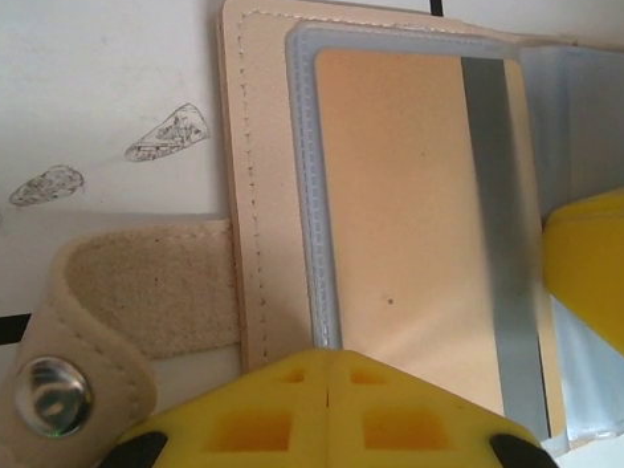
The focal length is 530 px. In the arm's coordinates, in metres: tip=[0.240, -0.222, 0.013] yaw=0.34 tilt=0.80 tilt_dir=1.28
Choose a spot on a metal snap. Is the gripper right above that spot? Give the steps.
Metal snap: at (53, 399)
Where the gripper would land: (312, 370)
Offset right in the picture ≈ -0.045 m
Offset up in the picture ≈ 0.003 m
Picture right, in the arm's axes = (cos(yaw), sin(yaw)) = (cos(0.34), sin(0.34)) = (0.943, 0.333)
Picture up, in the arm's axes = (-sin(yaw), cos(yaw)) = (-0.333, 0.943)
Move = offset right × picture right + offset up × picture up = -0.045 × (0.943, 0.333) + 0.003 × (-0.333, 0.943) = (-0.043, -0.012) m
Target = tip + move = (0.240, -0.222) + (-0.043, -0.012) = (0.197, -0.234) m
Length of the move = √((-0.043)² + (-0.012)²) = 0.045 m
Lined up (within 0.02 m)? 0.045 ≥ 0.02, so no
